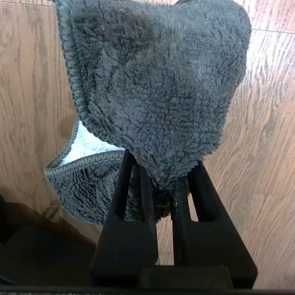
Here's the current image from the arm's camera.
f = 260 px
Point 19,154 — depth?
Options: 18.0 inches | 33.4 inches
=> 18.0 inches
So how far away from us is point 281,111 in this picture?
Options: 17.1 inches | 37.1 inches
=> 17.1 inches
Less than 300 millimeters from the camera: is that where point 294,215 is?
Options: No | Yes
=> No
